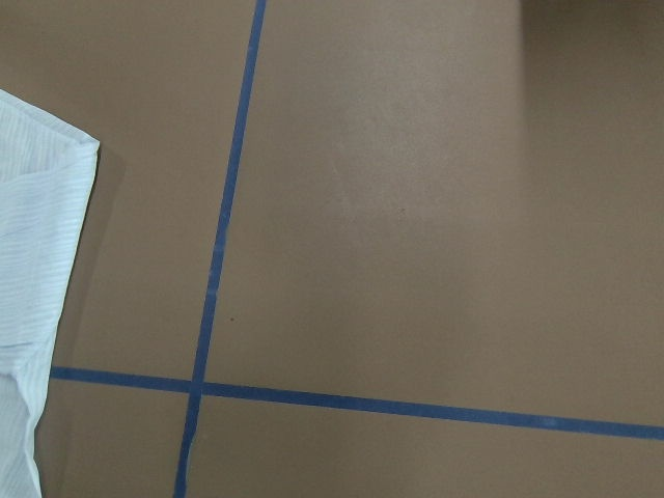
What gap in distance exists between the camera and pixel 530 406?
37.7 centimetres

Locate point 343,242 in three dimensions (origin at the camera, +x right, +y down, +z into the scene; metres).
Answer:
(0.009, -0.004, 0.414)

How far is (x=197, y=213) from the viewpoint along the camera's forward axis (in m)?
0.426

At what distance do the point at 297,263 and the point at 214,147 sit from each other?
13.4 centimetres

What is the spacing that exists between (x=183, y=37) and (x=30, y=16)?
16.3 centimetres

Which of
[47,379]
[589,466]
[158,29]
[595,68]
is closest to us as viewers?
[589,466]

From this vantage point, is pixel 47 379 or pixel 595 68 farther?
pixel 595 68

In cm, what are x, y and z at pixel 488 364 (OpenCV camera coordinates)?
(12.4, 9.4, 38.5)

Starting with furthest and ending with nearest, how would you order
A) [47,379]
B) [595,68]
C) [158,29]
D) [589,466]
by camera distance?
[158,29], [595,68], [47,379], [589,466]

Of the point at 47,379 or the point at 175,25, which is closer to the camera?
the point at 47,379

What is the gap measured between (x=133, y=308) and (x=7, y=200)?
161mm

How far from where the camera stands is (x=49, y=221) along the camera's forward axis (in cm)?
42.4

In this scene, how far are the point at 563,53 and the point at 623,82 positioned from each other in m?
0.059

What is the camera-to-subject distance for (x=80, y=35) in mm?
475

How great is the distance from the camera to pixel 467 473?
36.7cm

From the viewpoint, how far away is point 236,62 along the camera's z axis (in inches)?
18.11

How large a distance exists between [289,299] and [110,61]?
295mm

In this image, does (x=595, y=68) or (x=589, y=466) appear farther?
(x=595, y=68)

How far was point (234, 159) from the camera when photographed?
17.18 inches

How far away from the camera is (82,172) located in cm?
42.7

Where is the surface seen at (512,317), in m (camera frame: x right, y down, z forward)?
(0.147, 0.058, 0.393)

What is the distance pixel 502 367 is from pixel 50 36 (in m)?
0.526

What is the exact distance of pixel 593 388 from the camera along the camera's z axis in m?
0.378
